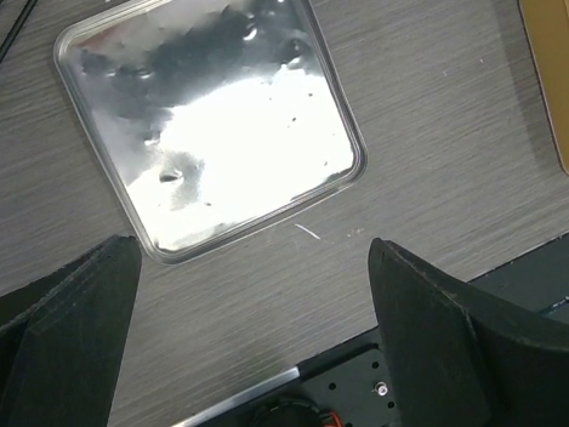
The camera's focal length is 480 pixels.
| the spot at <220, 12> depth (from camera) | 33.9 cm |
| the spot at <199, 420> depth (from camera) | 39.1 cm |
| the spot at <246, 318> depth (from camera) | 38.4 cm |
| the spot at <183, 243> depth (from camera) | 36.2 cm |
